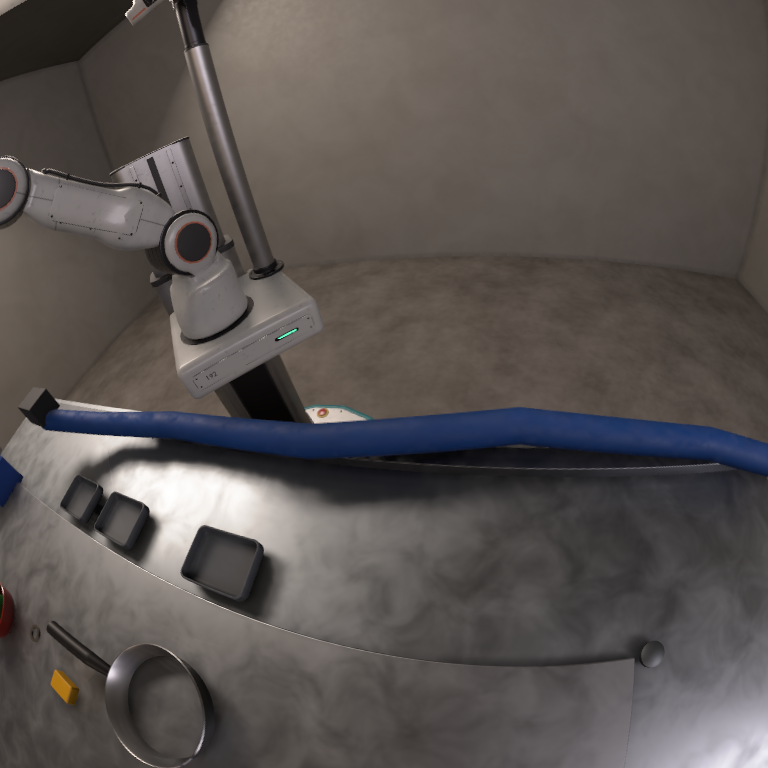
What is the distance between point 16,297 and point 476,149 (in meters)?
3.810

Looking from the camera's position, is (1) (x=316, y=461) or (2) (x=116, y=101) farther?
(2) (x=116, y=101)

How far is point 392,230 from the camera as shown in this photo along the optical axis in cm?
264.2

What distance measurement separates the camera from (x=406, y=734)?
20.2 cm

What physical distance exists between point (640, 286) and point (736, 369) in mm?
965

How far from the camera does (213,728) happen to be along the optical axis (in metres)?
0.204

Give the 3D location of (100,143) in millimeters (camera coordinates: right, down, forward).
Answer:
(-2880, -2443, 2178)

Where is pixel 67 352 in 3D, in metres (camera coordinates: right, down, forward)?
(-2.894, -0.288, 2.325)

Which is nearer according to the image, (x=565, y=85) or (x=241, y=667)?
(x=241, y=667)

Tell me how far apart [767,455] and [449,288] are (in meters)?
2.215

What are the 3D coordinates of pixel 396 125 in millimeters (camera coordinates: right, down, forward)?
(87, -1809, 2026)

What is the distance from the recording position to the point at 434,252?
2.710m

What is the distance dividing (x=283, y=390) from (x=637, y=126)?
2.803 meters

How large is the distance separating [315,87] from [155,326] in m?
2.492

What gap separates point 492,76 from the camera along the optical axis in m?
1.631

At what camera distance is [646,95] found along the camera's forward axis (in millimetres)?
1361

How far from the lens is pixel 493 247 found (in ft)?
8.411

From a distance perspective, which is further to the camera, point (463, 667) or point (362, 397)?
point (362, 397)

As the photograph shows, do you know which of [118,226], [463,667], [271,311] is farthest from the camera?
[271,311]

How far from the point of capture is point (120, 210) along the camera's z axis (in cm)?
39.6

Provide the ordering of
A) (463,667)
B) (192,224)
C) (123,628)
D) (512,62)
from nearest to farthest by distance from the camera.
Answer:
(463,667) → (123,628) → (192,224) → (512,62)

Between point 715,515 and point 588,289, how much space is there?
2.245 meters

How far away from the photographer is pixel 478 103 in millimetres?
1797
